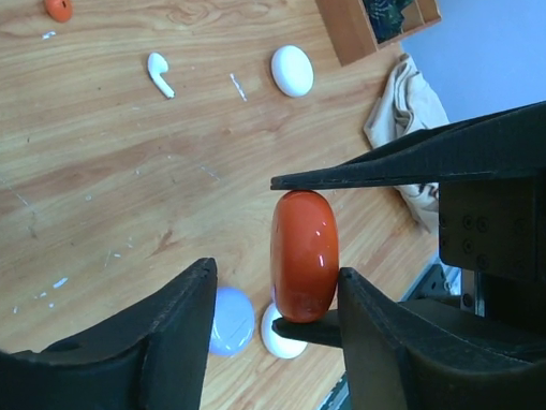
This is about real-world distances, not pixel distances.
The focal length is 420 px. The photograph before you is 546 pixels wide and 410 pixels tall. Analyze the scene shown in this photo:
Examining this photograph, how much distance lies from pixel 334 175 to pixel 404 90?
1.604 feet

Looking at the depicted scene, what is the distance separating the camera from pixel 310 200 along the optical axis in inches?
5.76

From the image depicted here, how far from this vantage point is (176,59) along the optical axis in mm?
330

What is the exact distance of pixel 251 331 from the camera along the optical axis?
31.2cm

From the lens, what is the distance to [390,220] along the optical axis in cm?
53.4

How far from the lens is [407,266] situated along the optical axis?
547mm

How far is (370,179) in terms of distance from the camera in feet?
0.461

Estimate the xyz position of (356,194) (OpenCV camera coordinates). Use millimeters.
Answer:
(97, -12, 486)

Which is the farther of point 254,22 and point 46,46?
point 254,22

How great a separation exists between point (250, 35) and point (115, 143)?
18.5 centimetres

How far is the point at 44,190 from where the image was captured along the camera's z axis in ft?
0.800

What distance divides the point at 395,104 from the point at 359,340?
19.94 inches

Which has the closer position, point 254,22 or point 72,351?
point 72,351

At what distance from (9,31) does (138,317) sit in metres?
0.234

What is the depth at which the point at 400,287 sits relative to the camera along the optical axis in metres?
0.526

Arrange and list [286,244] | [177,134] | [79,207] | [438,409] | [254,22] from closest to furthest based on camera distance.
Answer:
[438,409], [286,244], [79,207], [177,134], [254,22]

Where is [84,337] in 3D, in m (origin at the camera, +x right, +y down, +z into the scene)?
(-0.036, 0.026, 0.080)

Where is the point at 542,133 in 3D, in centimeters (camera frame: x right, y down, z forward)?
(7.5, -2.0, 11.6)

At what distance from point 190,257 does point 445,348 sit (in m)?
0.252

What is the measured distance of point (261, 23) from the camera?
1.354ft

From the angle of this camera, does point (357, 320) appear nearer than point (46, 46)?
Yes

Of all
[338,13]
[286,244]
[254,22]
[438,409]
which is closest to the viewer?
[438,409]

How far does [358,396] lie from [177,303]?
0.050 meters
